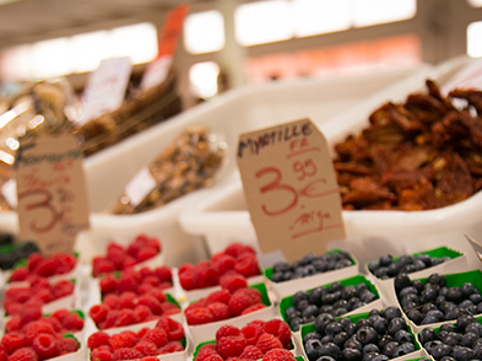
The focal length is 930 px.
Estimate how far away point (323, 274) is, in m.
0.907
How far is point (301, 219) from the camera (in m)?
0.980
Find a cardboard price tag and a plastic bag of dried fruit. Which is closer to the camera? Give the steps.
Cardboard price tag: at (291, 188), depth ≈ 97.9 cm
Plastic bag of dried fruit: at (174, 172), depth ≈ 126.8 cm
Compare the depths: 97.9 < 126.8
Answer: cardboard price tag
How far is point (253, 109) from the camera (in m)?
1.570
